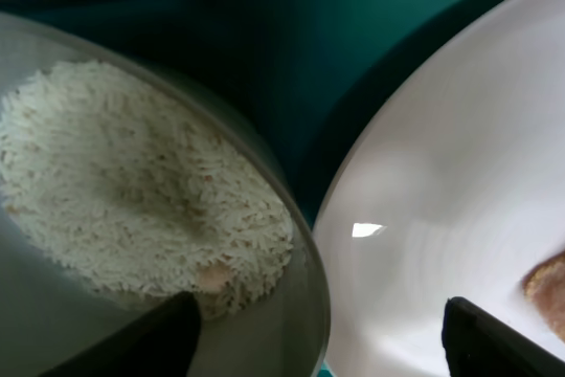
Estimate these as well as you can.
To center on the plate seen at x=499, y=162, the arm must translate right.
To point right at the plate seen at x=499, y=162, the image-frame shift for the gripper is up.
The plate seen at x=499, y=162 lies ahead of the gripper tips, along the gripper axis, by 3 cm.
